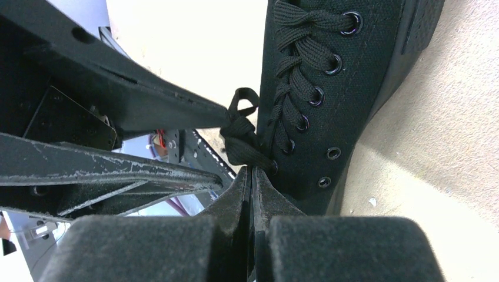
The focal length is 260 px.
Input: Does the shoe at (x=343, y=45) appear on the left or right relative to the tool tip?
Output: right
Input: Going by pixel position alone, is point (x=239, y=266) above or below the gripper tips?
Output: below
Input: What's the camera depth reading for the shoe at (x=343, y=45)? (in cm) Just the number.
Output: 10.4
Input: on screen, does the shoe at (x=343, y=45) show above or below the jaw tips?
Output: above
